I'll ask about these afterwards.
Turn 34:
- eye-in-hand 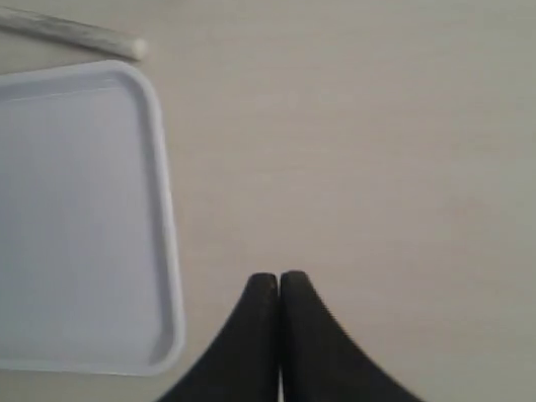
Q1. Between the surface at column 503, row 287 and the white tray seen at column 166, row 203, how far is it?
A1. 19.6 centimeters.

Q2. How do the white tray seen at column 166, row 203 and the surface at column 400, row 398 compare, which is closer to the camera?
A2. The surface at column 400, row 398.

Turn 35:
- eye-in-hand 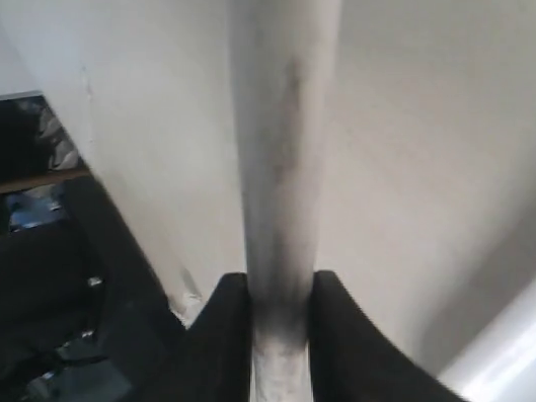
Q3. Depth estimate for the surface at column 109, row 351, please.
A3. 40.2 centimeters.

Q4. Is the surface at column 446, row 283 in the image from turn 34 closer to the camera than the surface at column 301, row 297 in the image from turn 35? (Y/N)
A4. N.

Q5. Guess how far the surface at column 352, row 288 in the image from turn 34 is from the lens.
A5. 28.7 centimeters.

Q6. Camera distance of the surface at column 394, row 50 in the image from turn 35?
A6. 16.0 centimeters.

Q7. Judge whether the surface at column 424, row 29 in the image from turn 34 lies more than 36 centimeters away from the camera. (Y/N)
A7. N.

